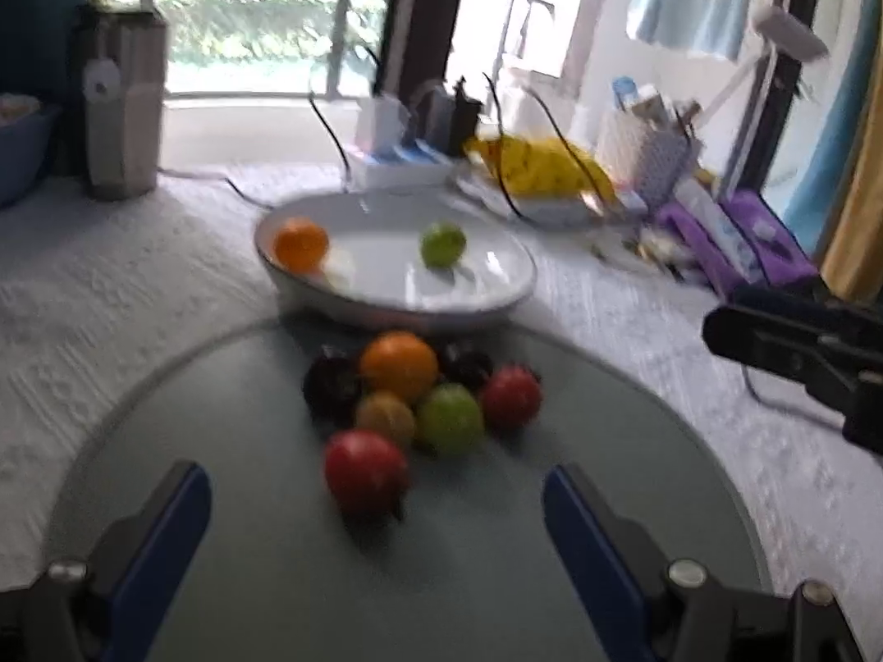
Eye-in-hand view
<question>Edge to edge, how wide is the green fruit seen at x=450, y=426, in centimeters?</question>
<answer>About 2.7 cm</answer>
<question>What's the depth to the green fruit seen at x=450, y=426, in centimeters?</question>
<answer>About 19.7 cm</answer>
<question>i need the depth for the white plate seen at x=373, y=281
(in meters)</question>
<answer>About 0.308 m</answer>
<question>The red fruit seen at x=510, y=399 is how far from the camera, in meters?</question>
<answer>About 0.215 m</answer>
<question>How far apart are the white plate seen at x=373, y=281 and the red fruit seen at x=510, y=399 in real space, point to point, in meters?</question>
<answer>About 0.127 m</answer>
